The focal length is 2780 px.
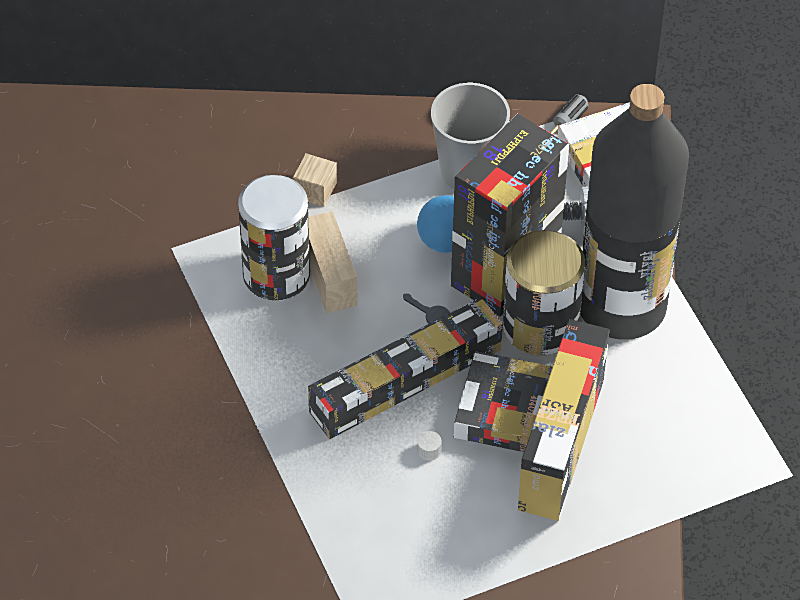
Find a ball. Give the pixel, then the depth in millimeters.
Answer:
(437, 223), 2718 millimeters

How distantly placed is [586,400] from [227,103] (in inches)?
21.99

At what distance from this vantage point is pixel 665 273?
8.653 feet

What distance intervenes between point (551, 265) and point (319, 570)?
0.360 m

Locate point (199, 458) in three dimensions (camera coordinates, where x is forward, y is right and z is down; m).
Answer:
(2.615, -0.188, 0.149)

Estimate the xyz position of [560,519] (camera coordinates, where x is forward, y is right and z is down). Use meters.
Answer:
(2.578, 0.149, 0.203)

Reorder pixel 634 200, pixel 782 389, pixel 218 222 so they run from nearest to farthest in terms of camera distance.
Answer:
pixel 634 200 < pixel 218 222 < pixel 782 389

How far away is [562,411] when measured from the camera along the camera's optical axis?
2.543m

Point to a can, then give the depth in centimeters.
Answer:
(542, 290), 259.9 centimeters

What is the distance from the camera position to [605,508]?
2.585 metres

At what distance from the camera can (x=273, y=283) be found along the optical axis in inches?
106.10

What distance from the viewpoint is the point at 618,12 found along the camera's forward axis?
315.7cm

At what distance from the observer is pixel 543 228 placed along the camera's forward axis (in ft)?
8.801

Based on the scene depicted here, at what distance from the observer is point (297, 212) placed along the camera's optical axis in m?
2.633

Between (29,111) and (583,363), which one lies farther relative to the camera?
(29,111)

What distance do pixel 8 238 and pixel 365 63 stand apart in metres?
0.628

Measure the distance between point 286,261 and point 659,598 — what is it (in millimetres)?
483

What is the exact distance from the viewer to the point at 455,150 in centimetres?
274.1

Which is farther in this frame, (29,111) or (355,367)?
(29,111)
